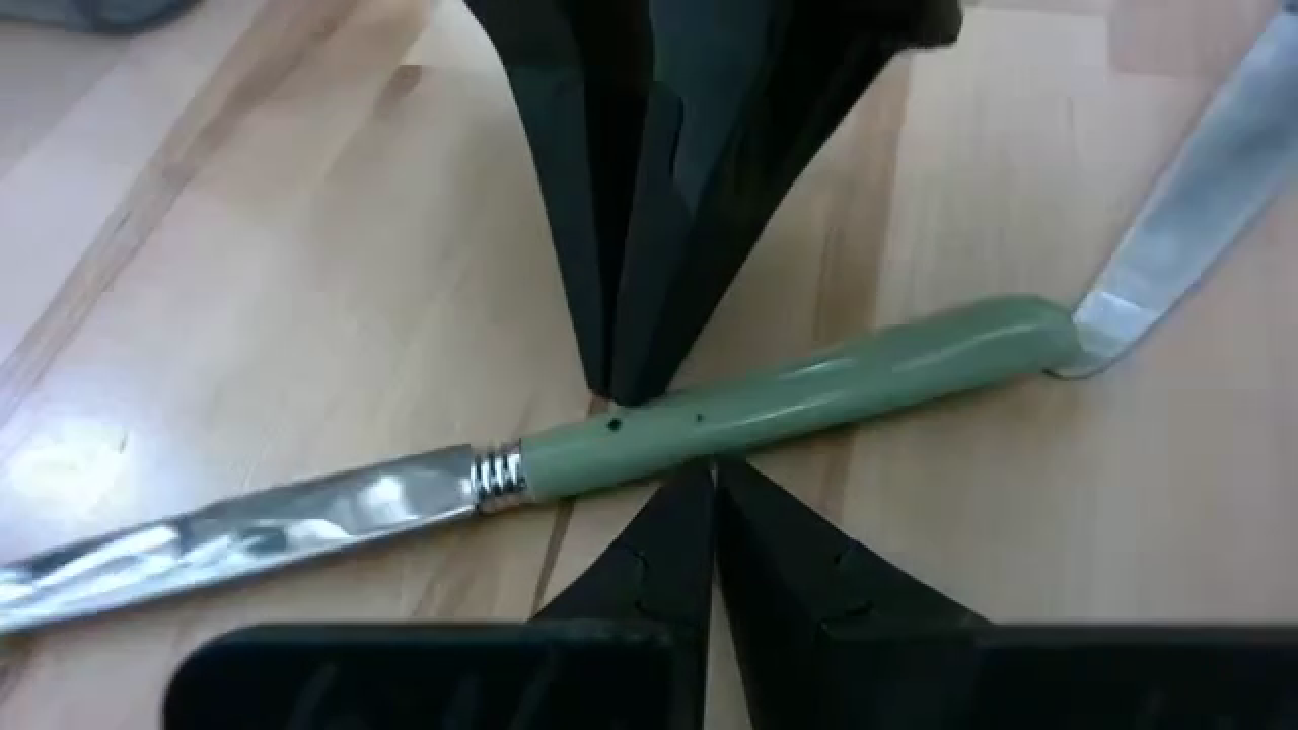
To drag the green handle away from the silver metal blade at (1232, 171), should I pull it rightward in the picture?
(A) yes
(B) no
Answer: B
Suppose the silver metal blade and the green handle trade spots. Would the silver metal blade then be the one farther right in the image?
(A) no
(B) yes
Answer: A
